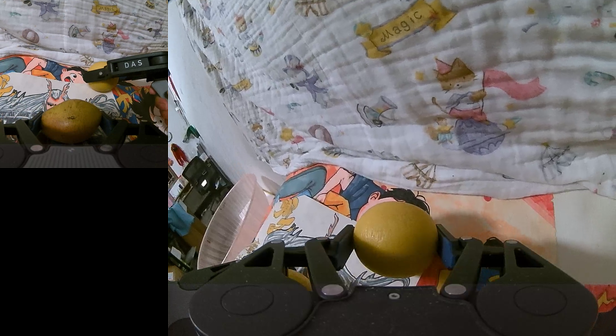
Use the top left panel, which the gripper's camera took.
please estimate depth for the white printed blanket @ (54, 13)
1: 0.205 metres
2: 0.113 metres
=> 1
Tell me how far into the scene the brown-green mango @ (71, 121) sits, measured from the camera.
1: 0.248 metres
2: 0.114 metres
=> 2
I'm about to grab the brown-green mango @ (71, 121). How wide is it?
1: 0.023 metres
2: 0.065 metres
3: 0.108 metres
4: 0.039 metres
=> 2
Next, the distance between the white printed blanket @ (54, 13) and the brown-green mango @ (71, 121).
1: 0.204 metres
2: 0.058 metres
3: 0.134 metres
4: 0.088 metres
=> 1
